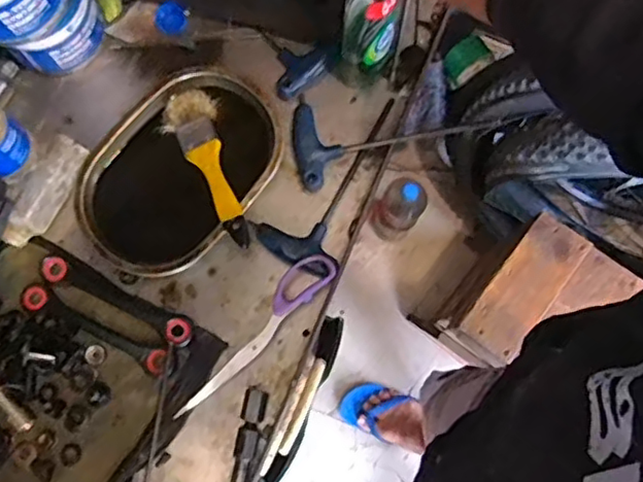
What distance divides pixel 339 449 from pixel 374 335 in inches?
10.35

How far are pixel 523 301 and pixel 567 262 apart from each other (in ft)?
0.332

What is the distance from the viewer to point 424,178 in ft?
4.891

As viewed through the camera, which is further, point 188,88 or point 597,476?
point 188,88

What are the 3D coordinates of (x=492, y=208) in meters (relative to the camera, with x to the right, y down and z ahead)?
(0.366, -0.070, 1.354)

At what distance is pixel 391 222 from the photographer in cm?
127.6

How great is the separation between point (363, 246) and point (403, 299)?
0.510 feet

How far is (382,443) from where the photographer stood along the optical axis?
1.357 meters

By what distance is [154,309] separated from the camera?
60.7cm

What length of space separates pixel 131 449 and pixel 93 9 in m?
0.432

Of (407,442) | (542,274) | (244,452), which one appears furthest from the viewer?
(407,442)

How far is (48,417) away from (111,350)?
0.082 m

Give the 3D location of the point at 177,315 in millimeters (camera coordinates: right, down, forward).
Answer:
(-139, 72, 606)

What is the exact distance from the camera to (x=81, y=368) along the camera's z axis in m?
0.590

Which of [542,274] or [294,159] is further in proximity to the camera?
[542,274]

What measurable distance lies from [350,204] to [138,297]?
22.7 cm

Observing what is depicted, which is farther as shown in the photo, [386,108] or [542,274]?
[542,274]

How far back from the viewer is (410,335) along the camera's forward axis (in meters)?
1.429

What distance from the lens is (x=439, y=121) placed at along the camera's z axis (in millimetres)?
1231

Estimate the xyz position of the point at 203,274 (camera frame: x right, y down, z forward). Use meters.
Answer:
(-0.116, 0.033, 0.615)

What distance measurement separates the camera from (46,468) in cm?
57.5

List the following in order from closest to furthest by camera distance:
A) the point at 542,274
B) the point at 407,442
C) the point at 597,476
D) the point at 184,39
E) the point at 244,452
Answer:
the point at 597,476, the point at 244,452, the point at 184,39, the point at 542,274, the point at 407,442

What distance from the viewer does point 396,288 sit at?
1.456m
